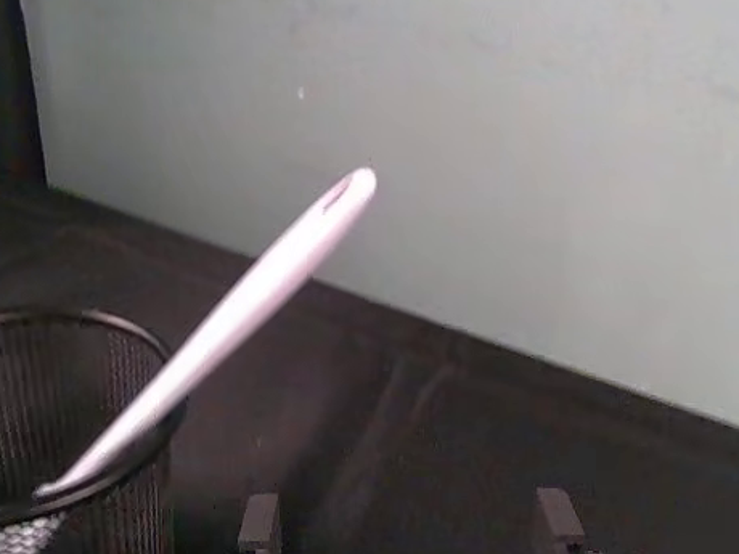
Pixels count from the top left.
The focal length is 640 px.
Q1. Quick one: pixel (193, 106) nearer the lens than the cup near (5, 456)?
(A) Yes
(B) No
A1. (B)

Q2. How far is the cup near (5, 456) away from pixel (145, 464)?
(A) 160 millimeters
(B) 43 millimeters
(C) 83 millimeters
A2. (C)

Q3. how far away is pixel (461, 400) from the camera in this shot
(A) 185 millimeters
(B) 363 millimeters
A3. (B)

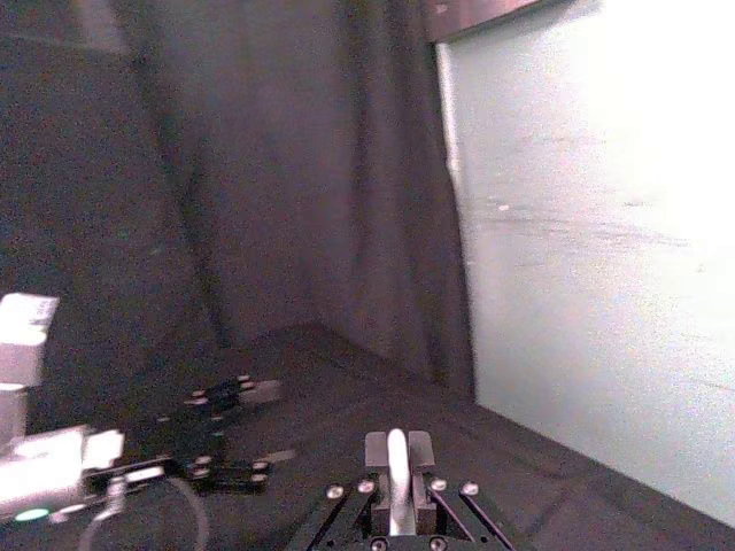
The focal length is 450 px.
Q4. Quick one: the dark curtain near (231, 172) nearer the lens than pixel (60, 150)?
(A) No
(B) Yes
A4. (A)

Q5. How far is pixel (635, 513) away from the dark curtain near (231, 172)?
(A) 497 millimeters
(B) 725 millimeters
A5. (B)

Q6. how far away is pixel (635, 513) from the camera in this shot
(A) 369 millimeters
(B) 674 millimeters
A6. (A)

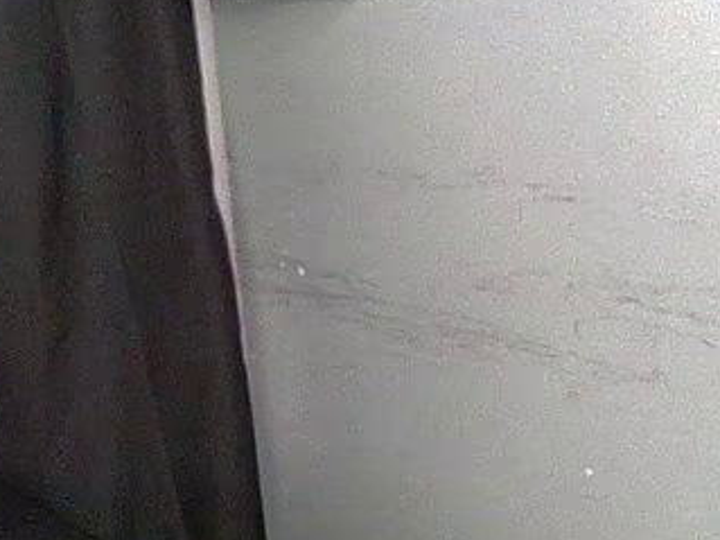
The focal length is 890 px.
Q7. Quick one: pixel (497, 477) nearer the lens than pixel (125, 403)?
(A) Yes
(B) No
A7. (A)

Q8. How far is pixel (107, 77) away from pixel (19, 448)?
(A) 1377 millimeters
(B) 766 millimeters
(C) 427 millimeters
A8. (C)

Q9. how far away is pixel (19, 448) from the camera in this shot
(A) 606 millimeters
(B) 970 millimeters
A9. (B)

